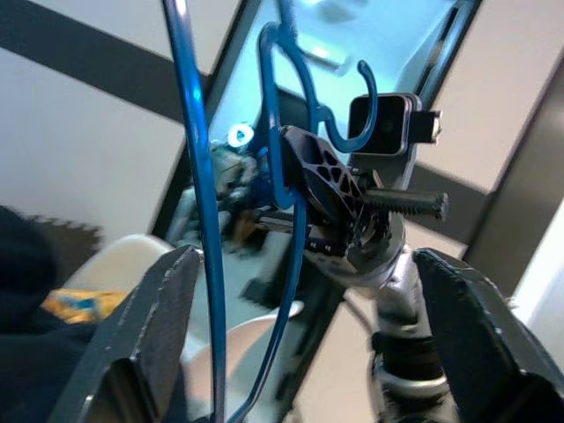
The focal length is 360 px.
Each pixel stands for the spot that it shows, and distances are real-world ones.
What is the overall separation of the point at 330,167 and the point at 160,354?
0.105 m

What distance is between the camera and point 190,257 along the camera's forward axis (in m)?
0.097

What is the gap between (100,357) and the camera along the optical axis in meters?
0.064

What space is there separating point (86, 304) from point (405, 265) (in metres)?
0.721

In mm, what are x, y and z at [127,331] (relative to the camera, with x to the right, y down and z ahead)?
(-31, 24, 69)

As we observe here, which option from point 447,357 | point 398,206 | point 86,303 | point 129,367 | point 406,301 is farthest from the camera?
point 86,303

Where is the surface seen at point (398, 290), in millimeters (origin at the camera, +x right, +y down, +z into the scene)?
(80, 58, 255)

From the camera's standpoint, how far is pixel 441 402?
0.284 m

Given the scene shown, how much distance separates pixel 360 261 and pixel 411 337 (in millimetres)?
110

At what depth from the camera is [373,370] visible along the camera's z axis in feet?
1.006

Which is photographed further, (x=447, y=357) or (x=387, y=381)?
(x=387, y=381)

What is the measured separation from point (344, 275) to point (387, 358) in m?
0.115

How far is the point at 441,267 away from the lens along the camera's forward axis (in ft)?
0.309

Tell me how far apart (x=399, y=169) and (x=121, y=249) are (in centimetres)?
80.2

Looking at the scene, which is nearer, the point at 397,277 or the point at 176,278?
the point at 176,278

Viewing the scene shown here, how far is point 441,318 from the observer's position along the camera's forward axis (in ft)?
0.305

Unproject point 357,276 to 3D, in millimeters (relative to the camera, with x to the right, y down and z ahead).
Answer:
(44, 42, 222)

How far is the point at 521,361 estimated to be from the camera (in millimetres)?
65

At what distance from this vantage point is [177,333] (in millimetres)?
85

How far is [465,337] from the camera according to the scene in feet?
0.262

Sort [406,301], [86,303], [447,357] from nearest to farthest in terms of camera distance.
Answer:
1. [447,357]
2. [406,301]
3. [86,303]

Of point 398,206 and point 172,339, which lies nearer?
point 172,339

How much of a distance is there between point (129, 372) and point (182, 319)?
0.025 meters
